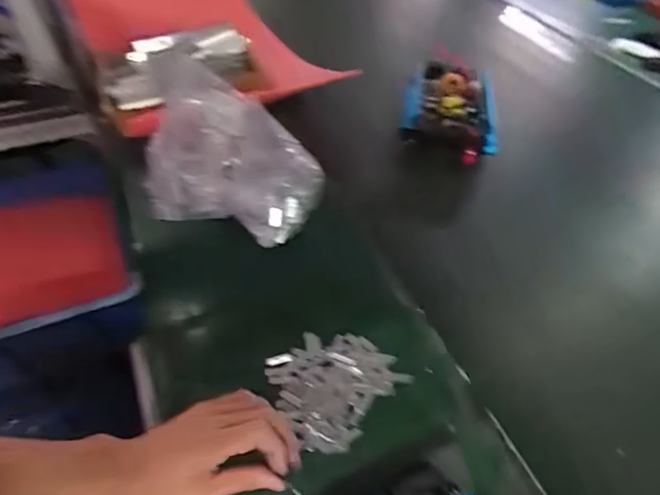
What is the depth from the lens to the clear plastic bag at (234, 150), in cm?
54.5
